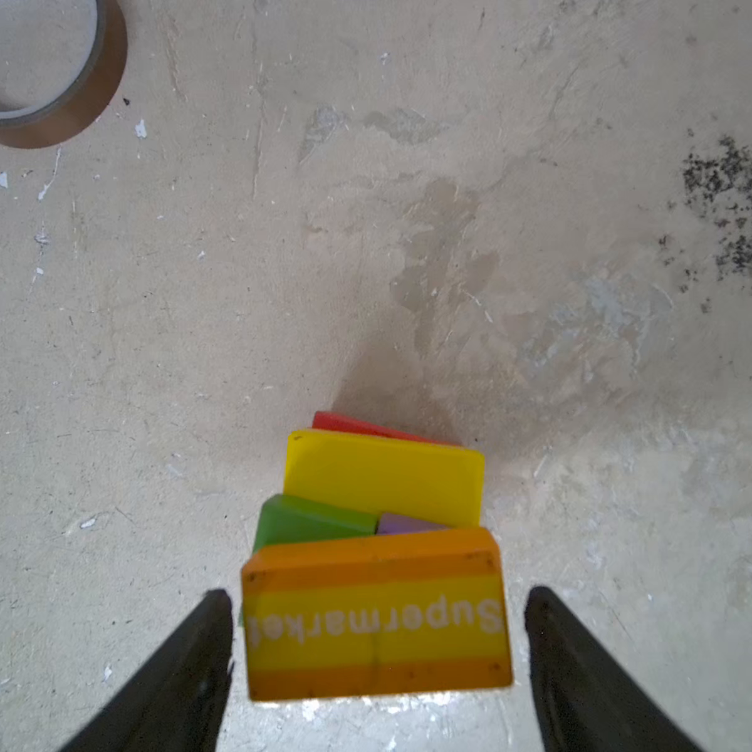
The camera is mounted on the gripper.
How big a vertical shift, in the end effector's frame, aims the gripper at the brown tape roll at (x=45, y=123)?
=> 9.6 cm up
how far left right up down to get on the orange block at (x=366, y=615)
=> 0.1 cm to the left and 0.6 cm up
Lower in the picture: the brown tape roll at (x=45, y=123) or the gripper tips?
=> the gripper tips
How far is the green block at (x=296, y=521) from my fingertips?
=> ~3.2 cm
